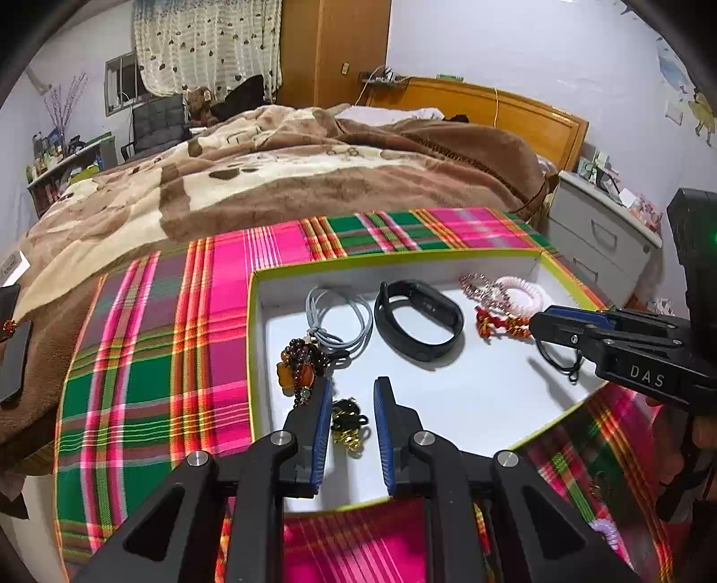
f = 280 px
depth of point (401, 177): 0.61 metres
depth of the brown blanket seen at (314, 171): 0.59 metres
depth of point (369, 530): 0.10 metres
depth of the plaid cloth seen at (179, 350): 0.16 metres
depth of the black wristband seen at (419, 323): 0.20 metres
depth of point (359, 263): 0.20 metres
